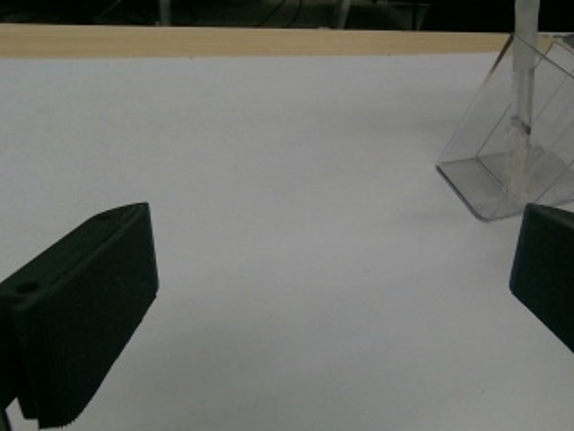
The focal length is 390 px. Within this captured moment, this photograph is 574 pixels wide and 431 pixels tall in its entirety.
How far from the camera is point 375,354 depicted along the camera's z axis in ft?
0.602

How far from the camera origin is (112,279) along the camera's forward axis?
77mm

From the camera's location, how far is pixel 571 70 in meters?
0.243

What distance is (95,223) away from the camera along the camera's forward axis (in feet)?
0.276

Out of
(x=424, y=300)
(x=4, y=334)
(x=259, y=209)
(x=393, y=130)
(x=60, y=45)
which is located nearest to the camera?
(x=4, y=334)

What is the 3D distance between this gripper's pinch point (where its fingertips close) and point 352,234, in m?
0.122

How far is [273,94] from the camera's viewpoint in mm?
314

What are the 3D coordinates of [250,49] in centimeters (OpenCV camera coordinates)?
(-3.7, -16.9, 39.8)

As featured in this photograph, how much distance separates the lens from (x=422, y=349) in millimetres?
189

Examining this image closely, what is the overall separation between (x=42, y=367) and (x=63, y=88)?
266 millimetres

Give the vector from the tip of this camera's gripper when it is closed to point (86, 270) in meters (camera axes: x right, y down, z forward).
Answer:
(-0.051, 0.008, -0.041)

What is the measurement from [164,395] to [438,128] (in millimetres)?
281

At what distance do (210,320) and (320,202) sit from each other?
3.97 inches

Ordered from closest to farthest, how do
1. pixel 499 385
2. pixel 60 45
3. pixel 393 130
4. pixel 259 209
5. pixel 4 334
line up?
pixel 4 334 → pixel 499 385 → pixel 259 209 → pixel 393 130 → pixel 60 45

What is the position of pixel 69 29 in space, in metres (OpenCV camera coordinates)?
(-0.198, -0.169, 0.364)

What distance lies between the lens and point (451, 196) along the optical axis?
10.50 inches

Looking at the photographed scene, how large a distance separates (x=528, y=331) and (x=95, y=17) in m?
1.872

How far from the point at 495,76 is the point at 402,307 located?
0.483 ft

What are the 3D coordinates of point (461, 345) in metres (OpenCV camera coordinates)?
(0.089, 0.066, 0.193)

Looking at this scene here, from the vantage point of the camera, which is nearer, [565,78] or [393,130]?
[565,78]

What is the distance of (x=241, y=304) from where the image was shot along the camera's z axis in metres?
0.190

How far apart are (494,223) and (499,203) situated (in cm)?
2.1

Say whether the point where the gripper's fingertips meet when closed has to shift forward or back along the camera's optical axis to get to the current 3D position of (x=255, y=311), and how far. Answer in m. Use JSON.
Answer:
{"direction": "forward", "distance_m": 0.078}

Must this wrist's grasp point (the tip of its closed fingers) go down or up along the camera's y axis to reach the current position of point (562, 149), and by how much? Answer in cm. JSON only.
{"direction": "up", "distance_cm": 3.9}

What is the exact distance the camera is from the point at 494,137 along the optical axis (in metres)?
0.240

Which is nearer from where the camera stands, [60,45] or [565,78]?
[565,78]

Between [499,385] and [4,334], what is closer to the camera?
[4,334]
